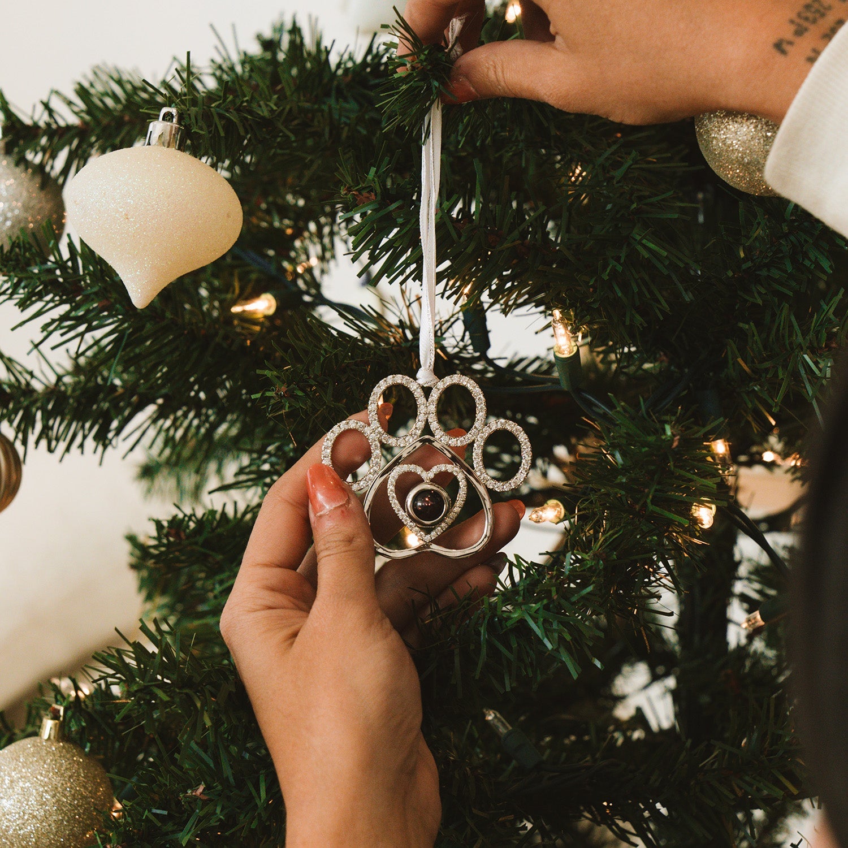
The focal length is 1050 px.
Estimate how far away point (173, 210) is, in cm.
34.7
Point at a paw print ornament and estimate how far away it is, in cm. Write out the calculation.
Location: (428, 493)
Opposite edges: (372, 391), (489, 539)
Apparent size = sqrt((489 - 372)^2 + (539 - 391)^2) = 189 px
True size: about 7.0 cm
Distance = focal length * true size / apparent size = 1050 * 7.0 / 189 = 38.9 cm
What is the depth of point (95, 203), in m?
0.35
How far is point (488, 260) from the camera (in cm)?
36.9
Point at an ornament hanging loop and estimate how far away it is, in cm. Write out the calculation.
Location: (431, 216)
Opposite edges: (423, 384), (454, 18)
Apparent size = sqrt((454 - 423)^2 + (384 - 18)^2) = 367 px
True size: about 12.6 cm
Distance = focal length * true size / apparent size = 1050 * 12.6 / 367 = 36.0 cm
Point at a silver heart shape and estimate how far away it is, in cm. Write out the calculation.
Location: (432, 544)
Opposite edges: (393, 459), (477, 551)
Apparent size = sqrt((477 - 393)^2 + (551 - 459)^2) = 125 px
True size: about 4.7 cm
Distance = focal length * true size / apparent size = 1050 * 4.7 / 125 = 39.5 cm
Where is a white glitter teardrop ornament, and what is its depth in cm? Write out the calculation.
Location: (154, 210)
Opposite edges: (69, 185), (237, 236)
Apparent size = sqrt((237 - 69)^2 + (236 - 185)^2) = 176 px
True size: about 5.9 cm
Distance = focal length * true size / apparent size = 1050 * 5.9 / 176 = 35.2 cm
